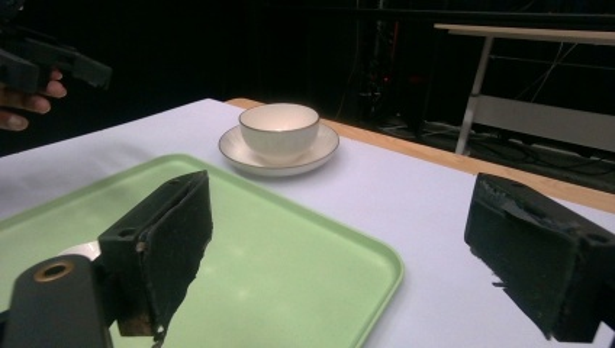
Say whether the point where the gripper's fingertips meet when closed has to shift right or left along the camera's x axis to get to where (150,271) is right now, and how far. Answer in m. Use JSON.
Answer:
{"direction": "left", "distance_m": 0.042}

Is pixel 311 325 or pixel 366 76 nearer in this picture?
pixel 311 325

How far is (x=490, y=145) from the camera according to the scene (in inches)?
77.45

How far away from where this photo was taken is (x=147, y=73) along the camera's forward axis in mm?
1068

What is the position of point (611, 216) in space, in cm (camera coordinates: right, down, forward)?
(35.5, 5.0, 36.6)

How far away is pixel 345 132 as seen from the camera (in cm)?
63.4

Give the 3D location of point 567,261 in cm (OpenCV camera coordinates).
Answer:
(4.9, 1.7, 5.9)

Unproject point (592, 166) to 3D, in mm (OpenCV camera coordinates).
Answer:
(1596, -42, 1750)

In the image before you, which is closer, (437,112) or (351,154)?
(351,154)

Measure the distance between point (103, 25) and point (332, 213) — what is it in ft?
3.173

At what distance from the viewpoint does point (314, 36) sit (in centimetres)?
189.8

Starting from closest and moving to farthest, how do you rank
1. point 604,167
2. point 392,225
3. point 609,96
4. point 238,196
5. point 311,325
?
point 311,325 < point 392,225 < point 238,196 < point 609,96 < point 604,167

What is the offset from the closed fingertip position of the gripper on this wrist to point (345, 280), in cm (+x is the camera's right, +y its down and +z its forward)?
(2.6, 8.9, 16.9)

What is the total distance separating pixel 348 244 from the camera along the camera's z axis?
321 mm

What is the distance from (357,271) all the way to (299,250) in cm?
6.1

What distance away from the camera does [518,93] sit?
1.709 meters

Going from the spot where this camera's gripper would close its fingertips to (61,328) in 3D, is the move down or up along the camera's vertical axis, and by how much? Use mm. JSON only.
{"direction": "down", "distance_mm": 17}

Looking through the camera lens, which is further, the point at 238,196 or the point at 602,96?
the point at 602,96

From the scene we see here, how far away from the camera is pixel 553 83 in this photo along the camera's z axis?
160.4cm

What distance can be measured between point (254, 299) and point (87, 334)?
0.232 m

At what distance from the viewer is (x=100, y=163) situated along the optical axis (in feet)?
1.567

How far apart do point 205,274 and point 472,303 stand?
23.4 cm

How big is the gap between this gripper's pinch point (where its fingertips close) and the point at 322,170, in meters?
0.346

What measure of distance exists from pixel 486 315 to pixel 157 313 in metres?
0.271

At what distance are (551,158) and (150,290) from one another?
2.280 m

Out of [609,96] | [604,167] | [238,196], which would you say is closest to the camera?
[238,196]

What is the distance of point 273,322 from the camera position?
9.67 inches
